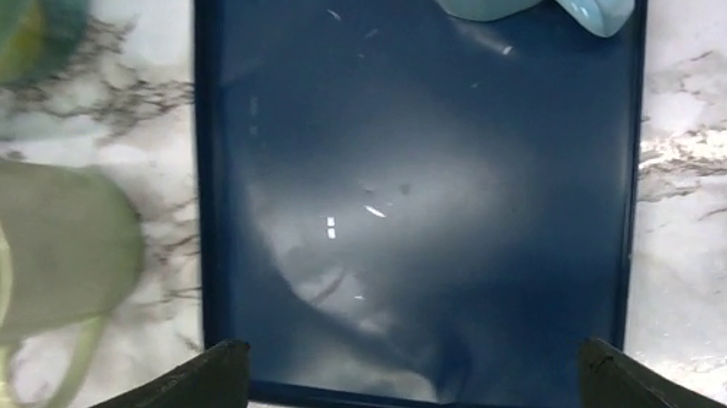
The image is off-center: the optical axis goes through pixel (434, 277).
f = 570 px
Q: Could you estimate how far the mug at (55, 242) is from the gripper's fingertips in each direction? Please give signed x, y, z in cm, where the axes are x right, y down, z forward.
A: (-16.4, -3.6, 10.4)
